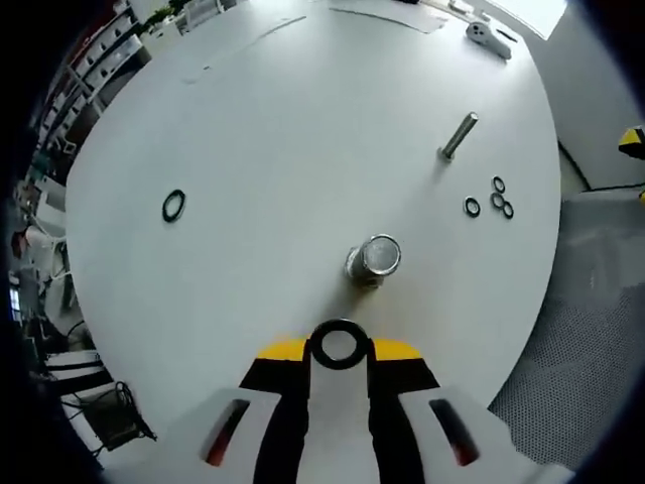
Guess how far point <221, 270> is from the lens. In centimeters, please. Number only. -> 15.7
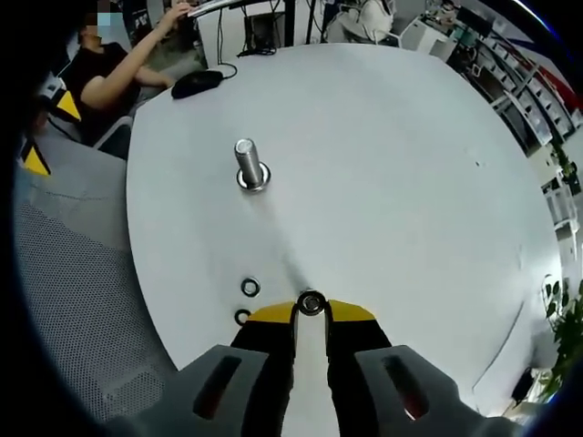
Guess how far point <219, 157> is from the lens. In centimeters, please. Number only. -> 22.0
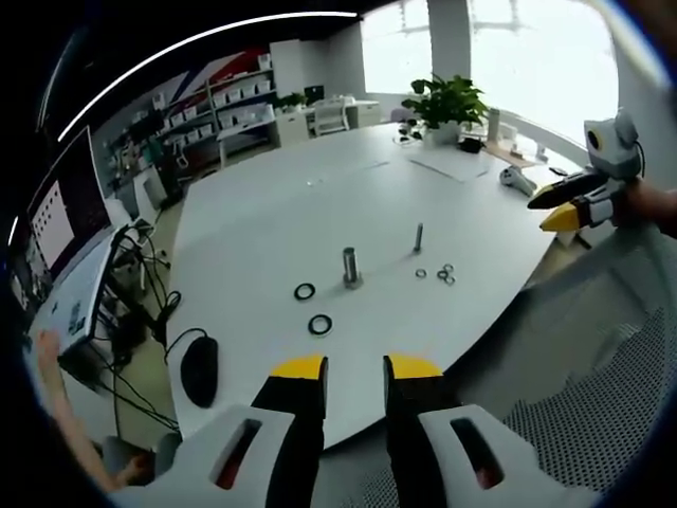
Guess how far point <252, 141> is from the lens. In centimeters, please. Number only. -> 437.0
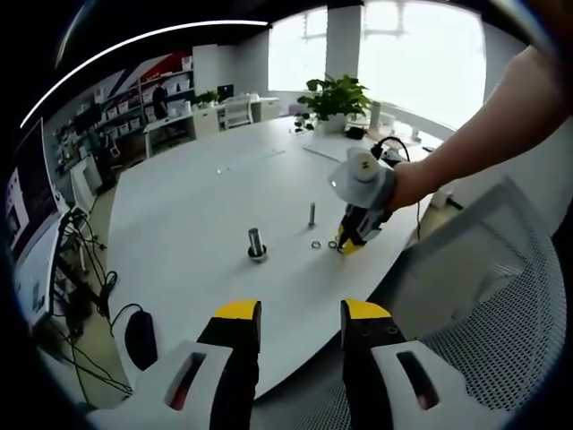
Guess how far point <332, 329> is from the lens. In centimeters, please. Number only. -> 24.1
